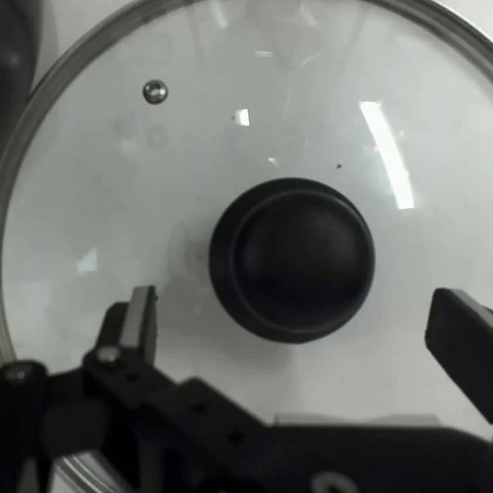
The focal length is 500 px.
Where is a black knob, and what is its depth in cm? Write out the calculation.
Position in the image: (291, 242)
Endpoints: (209, 260), (374, 260)
Size in pixels = 374 - 209 = 165 px
Actual size ≈ 5.4 cm
Depth = focal length × actual size / size in pixels = 500 × 5.4 / 165 = 16.4 cm
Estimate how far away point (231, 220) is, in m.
0.169
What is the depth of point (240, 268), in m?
0.163
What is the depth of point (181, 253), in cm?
21.5
